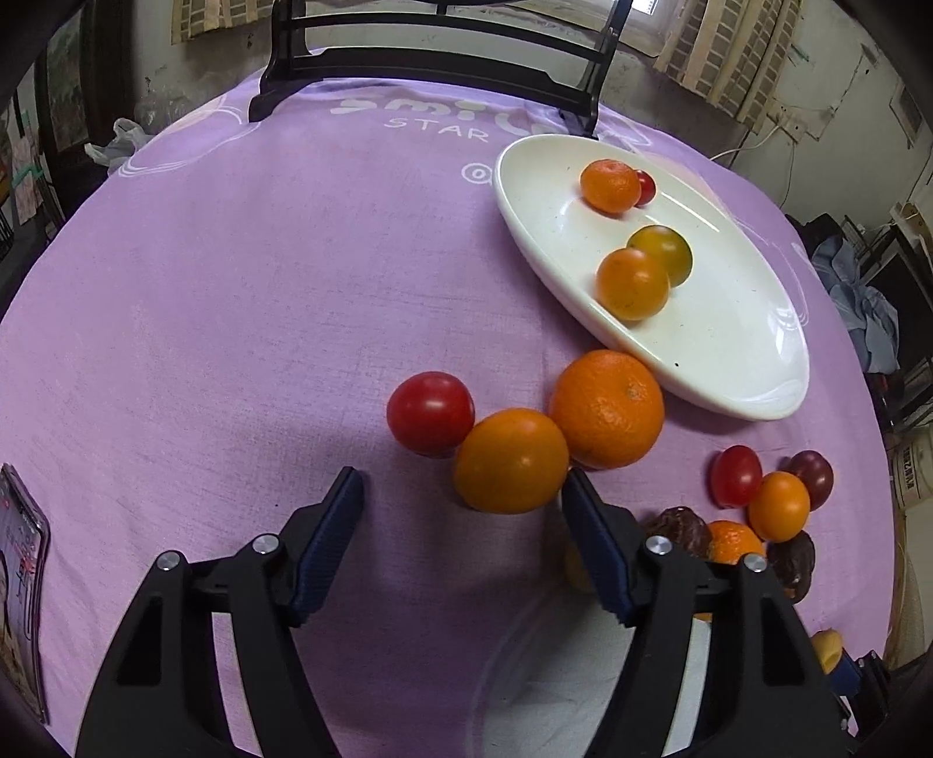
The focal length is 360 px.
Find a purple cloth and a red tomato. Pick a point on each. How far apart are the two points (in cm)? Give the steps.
Purple cloth: at (209, 343), depth ≈ 13.2 cm
Red tomato: at (429, 411), depth ≈ 11.3 cm
Offset in the image plane ≈ 10.7 cm
Depth offset = 13.2 − 11.3 = 1.9 cm
Straight-line distance = √(offset in the image plane² + depth offset²) = √(10.7² + 1.9²) = 10.9 cm
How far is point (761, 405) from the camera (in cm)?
13.4
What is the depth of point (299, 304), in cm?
14.9
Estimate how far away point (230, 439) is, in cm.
11.6
